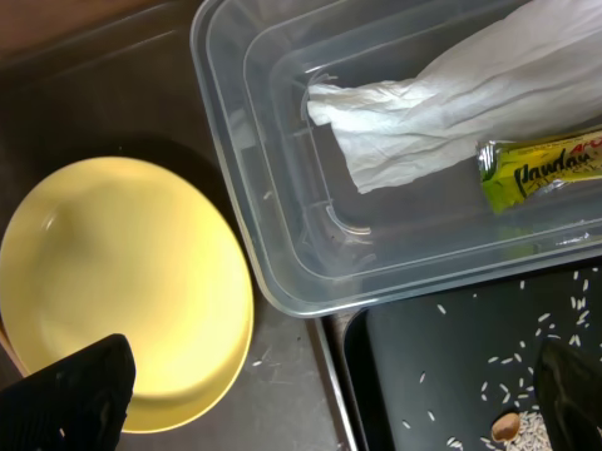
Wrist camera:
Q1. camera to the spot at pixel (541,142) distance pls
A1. 20.8 centimeters

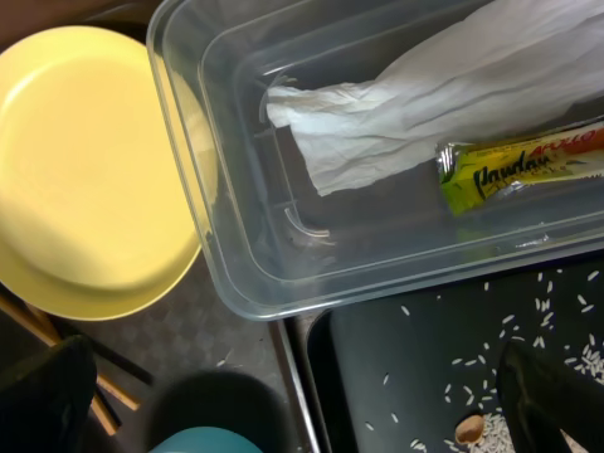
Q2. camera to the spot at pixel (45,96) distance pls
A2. 26.8 centimeters

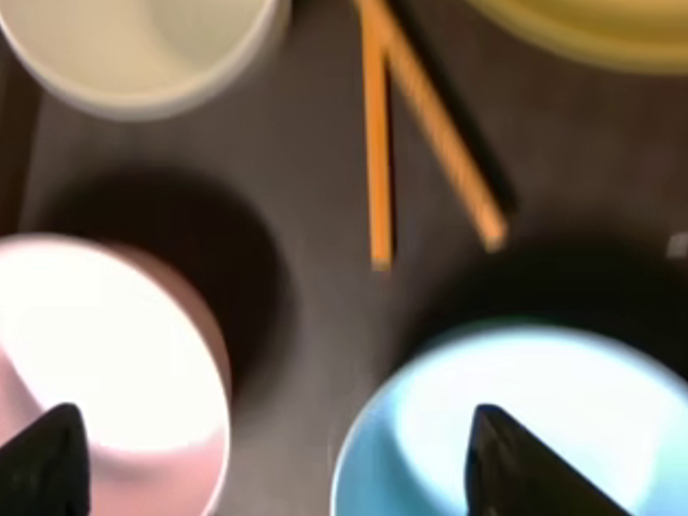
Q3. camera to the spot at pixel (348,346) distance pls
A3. 26.5 centimeters

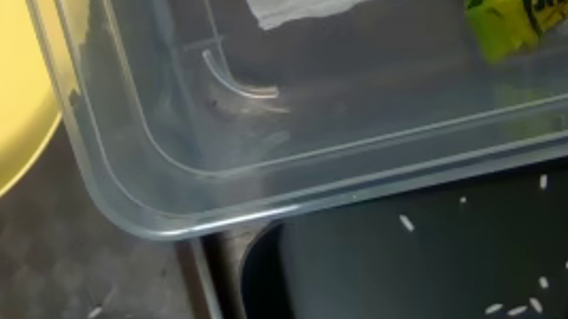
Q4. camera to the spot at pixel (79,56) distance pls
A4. 16.0 centimeters

